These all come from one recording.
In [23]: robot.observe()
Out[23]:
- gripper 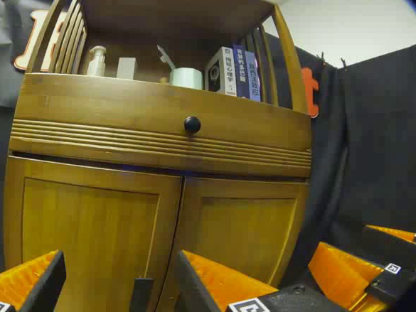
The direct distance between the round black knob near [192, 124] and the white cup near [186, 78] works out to 0.205 metres.
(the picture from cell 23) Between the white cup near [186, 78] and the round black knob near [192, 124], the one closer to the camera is the round black knob.
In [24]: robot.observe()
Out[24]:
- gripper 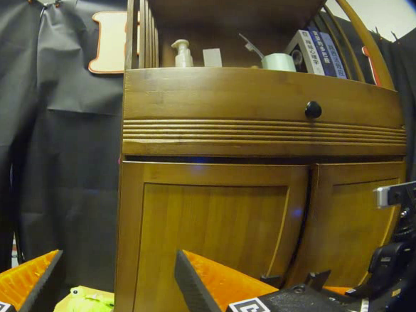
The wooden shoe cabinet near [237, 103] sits 0.303 metres from the camera.
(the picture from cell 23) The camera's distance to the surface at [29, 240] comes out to 0.243 metres.
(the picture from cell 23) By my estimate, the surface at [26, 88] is 0.241 metres from the camera.
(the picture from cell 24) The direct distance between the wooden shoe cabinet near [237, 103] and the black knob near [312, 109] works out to 0.112 metres.
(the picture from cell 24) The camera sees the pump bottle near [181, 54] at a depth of 0.515 metres.
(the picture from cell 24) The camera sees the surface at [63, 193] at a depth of 0.597 metres.
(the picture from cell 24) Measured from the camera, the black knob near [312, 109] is 0.297 metres away.
